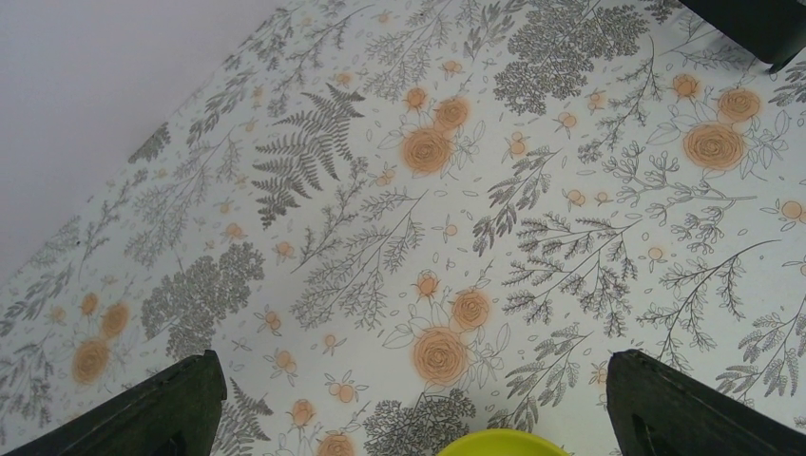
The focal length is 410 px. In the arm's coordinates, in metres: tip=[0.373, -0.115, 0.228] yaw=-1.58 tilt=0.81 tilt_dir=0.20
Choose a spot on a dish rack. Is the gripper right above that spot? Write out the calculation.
Dish rack: pixel (762, 24)
Going straight down, the gripper lands at: (481, 374)
Gap right in the image ≈ 0.211 m
Gap up in the image ≈ 0.223 m
Image right, in the arm's axes = (cos(yaw), sin(yaw)) = (cos(-1.58), sin(-1.58)) = (-0.009, -1.000)
Image up, in the arm's axes = (-sin(yaw), cos(yaw)) = (1.000, -0.009)
Move = gap right × image right + gap up × image up = 0.211 × (-0.009, -1.000) + 0.223 × (1.000, -0.009) = (0.221, -0.213) m
Target = tip + move = (0.373, -0.115) + (0.221, -0.213) = (0.594, -0.328) m
Length of the move = √(0.221² + (-0.213)²) = 0.307 m
Lined up (within 0.02 m)? 0.307 ≥ 0.02, so no
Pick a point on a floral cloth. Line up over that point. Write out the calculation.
Floral cloth: pixel (466, 194)
Going straight down, the gripper lands at: (481, 374)
Gap right in the image ≈ -0.002 m
Gap up in the image ≈ 0.141 m
Image right, in the arm's axes = (cos(yaw), sin(yaw)) = (cos(-1.58), sin(-1.58)) = (-0.009, -1.000)
Image up, in the arm's axes = (-sin(yaw), cos(yaw)) = (1.000, -0.009)
Move = gap right × image right + gap up × image up = -0.002 × (-0.009, -1.000) + 0.141 × (1.000, -0.009) = (0.141, 0.001) m
Target = tip + move = (0.373, -0.115) + (0.141, 0.001) = (0.514, -0.114) m
Length of the move = √(0.141² + 0.001²) = 0.141 m
Lined up to begin with (within 0.02 m)? 0.141 ≥ 0.02, so no
